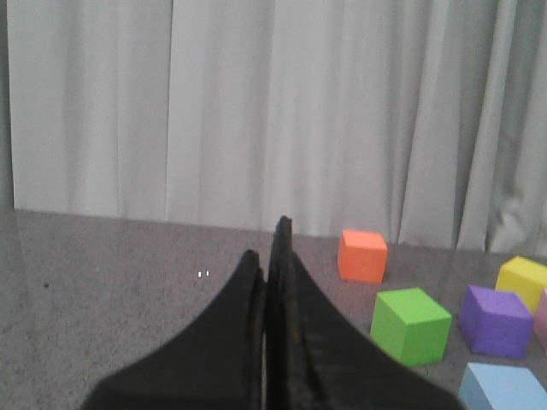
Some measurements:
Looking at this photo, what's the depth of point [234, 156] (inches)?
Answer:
30.2 in
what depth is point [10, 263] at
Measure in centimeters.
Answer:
62.0 cm
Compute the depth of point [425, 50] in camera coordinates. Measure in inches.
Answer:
27.6 in
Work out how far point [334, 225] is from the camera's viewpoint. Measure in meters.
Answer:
0.800 m
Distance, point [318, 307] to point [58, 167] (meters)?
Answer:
0.816 m
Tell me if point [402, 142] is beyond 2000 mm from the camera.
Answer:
no
